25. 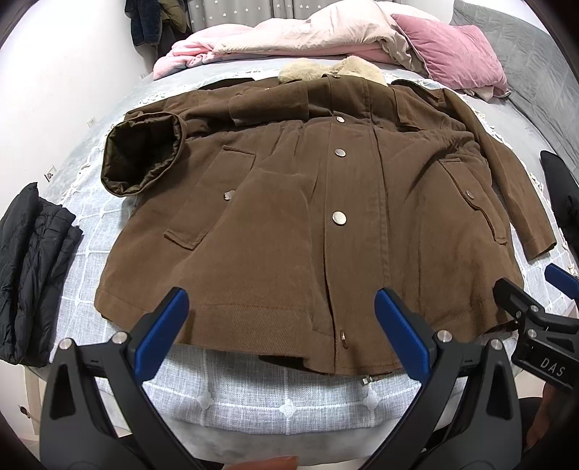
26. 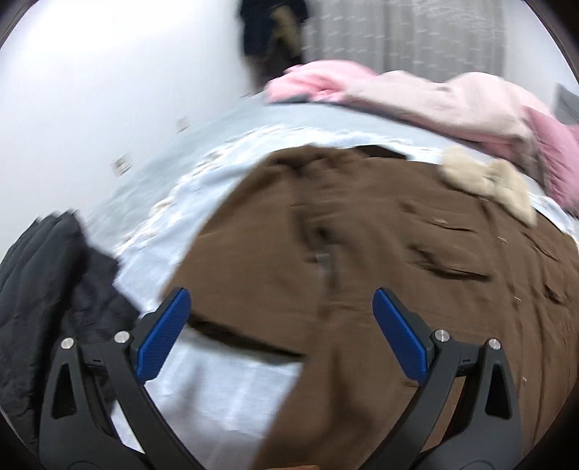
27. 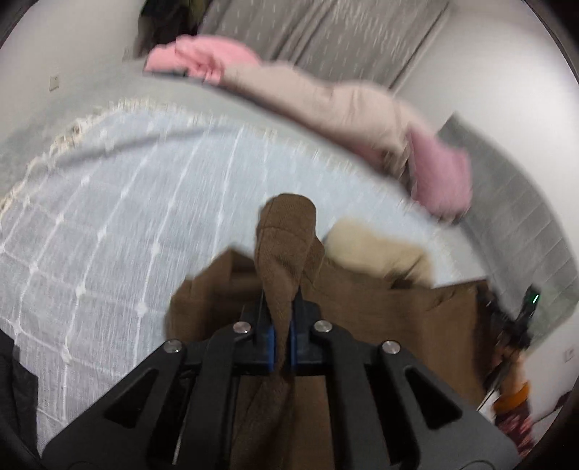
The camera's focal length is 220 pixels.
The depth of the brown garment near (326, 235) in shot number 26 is 0.246 m.
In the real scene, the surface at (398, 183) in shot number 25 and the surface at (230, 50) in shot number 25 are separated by 0.823 m, point to point.
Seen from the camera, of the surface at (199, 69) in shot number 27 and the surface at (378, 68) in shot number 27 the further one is the surface at (378, 68) in shot number 27.
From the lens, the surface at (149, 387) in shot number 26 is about 0.134 m away.
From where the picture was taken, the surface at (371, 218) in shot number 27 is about 0.481 m away.
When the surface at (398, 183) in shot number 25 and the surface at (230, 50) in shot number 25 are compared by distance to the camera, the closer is the surface at (398, 183) in shot number 25.
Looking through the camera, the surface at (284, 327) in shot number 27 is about 0.083 m away.
